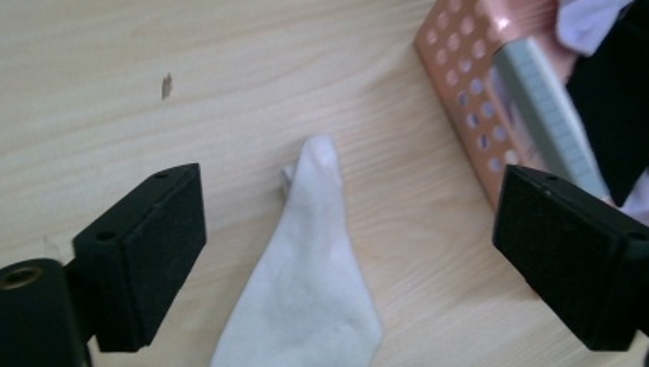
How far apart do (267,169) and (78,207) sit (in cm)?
10.2

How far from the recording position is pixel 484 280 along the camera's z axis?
224mm

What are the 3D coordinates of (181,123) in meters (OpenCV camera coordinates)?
(-0.084, -0.035, 0.214)

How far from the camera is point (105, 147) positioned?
0.203 metres

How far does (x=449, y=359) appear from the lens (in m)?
0.210

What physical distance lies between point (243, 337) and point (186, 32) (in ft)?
0.605

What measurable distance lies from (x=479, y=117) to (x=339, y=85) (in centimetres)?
8.8

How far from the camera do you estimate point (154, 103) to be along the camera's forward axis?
21.4cm

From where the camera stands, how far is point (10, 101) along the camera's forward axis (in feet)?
0.658

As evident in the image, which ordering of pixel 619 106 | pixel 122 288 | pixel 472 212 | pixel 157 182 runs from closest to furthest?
pixel 122 288 → pixel 157 182 → pixel 472 212 → pixel 619 106

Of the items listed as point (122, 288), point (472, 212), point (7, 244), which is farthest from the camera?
point (472, 212)

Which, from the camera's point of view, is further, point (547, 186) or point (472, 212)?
point (472, 212)

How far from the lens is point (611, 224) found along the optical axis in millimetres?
69

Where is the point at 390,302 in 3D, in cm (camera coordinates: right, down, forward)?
(3.8, 6.9, 21.1)

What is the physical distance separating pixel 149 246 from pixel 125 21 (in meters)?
0.205

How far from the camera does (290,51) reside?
9.34 inches

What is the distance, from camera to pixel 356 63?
0.800ft

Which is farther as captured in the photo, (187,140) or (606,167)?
(606,167)

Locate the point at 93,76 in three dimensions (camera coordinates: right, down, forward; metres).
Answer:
(-0.134, -0.062, 0.211)

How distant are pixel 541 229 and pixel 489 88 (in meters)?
0.135

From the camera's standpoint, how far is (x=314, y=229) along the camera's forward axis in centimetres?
21.3

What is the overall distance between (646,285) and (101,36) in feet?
0.876
